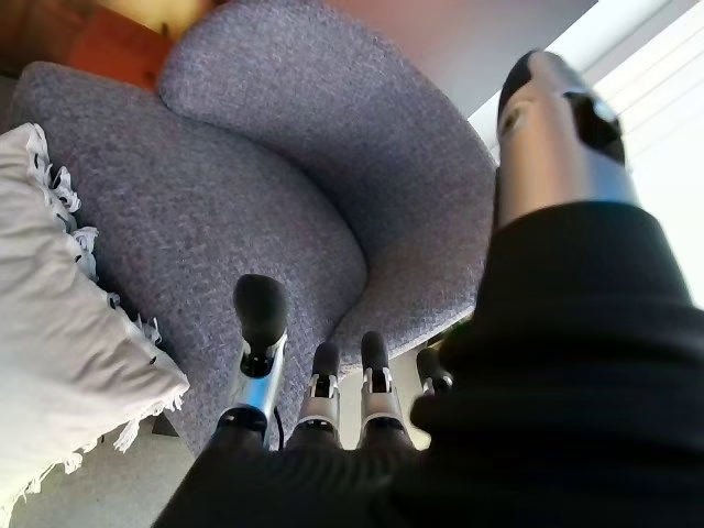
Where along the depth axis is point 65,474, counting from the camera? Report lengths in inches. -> 20.6 inches or so.
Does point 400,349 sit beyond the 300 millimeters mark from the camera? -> yep
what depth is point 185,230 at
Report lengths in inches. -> It's about 18.2 inches away.
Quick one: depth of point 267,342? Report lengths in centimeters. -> That's 9.2 centimeters.
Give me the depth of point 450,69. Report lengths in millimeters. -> 997 millimeters from the camera.
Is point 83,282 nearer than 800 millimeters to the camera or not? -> yep
